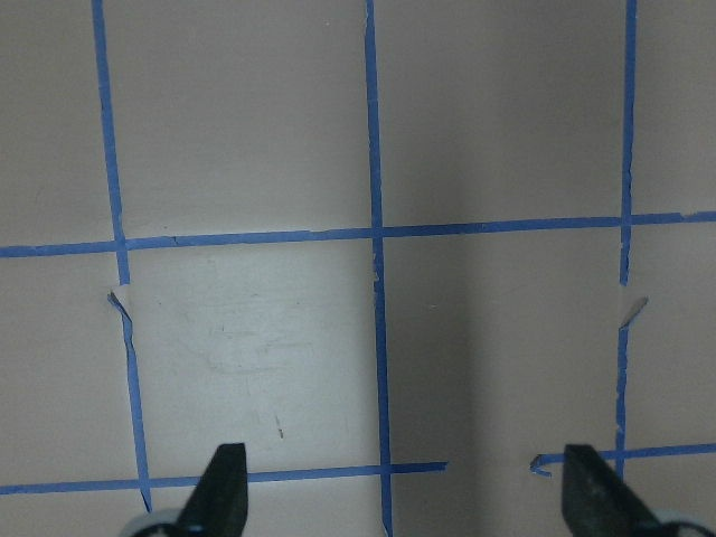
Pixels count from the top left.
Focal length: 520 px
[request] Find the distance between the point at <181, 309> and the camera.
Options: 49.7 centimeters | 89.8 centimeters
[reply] 49.7 centimeters
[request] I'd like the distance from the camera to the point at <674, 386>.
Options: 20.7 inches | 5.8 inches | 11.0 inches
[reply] 20.7 inches
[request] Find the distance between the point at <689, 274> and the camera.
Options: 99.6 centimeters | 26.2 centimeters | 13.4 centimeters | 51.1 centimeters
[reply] 51.1 centimeters
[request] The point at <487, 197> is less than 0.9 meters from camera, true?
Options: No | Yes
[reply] Yes
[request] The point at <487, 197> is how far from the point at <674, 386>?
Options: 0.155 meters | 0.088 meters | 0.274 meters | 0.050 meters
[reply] 0.274 meters
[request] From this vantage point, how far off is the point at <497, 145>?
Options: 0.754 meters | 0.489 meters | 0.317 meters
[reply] 0.489 meters
